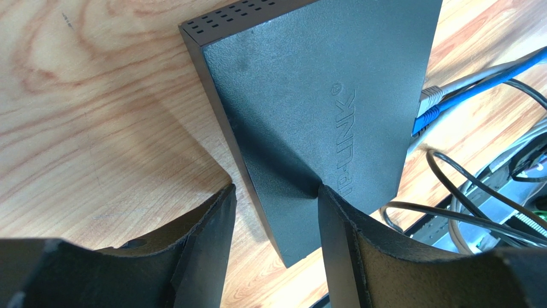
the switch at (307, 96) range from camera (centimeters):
10.7
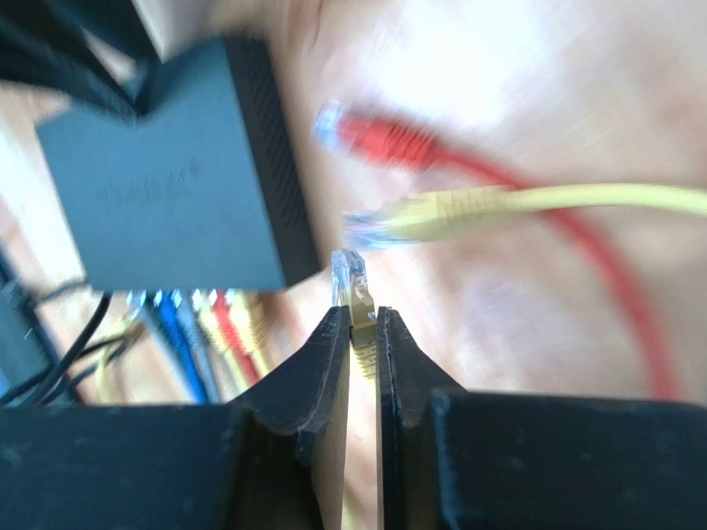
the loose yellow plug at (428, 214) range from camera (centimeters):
16.3
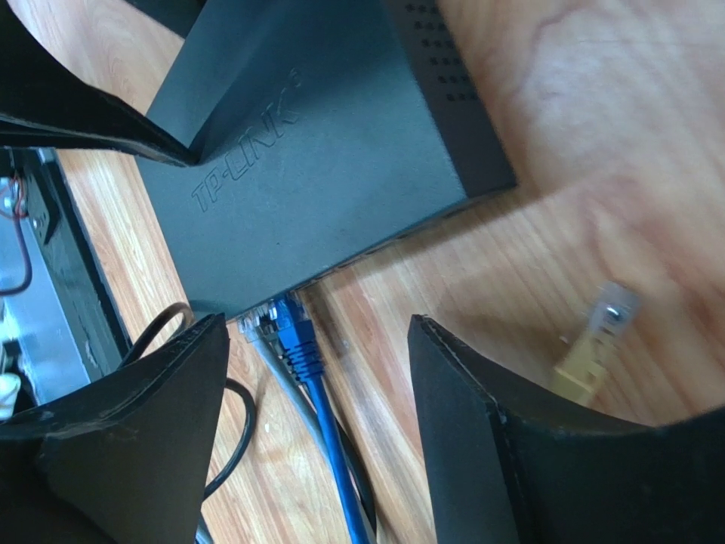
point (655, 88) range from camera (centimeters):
10.4
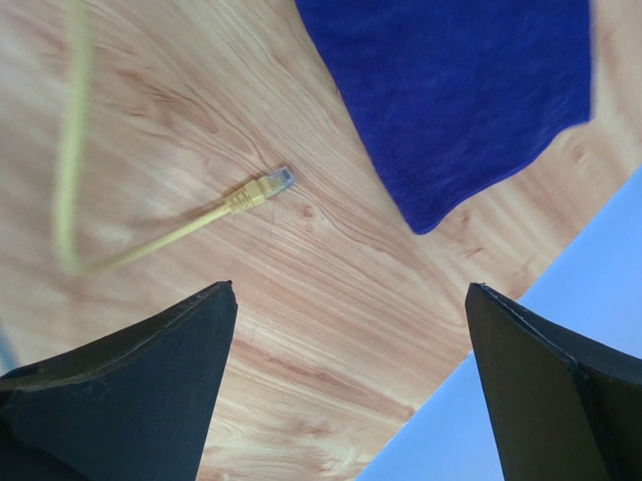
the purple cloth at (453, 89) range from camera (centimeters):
28.0
